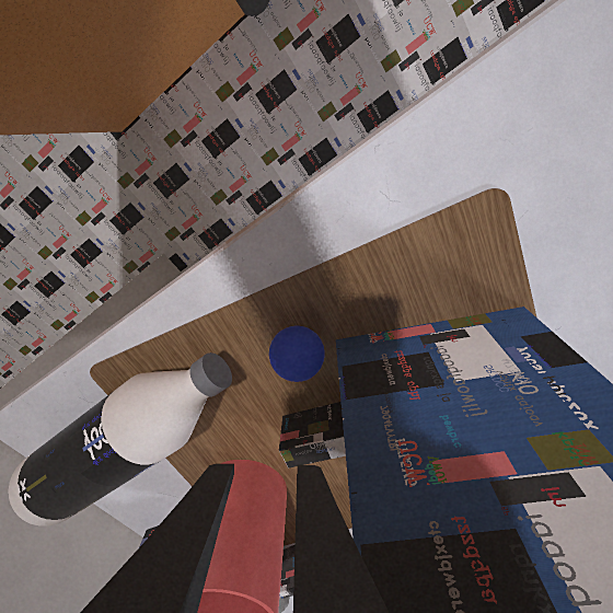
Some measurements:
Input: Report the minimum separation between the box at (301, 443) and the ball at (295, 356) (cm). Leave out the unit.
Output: 5
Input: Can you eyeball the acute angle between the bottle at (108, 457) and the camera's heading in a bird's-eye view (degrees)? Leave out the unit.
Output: 49
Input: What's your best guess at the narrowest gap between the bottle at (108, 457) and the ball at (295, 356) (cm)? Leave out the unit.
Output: 3
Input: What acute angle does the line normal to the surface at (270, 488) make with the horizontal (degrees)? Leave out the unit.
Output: 1
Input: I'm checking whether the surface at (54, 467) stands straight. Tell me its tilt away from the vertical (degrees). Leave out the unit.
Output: 52
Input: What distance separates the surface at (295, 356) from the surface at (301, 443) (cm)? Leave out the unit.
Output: 9
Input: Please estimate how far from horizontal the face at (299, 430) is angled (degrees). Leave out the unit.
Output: 90
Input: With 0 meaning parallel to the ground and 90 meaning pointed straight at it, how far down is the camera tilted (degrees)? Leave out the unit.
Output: 63
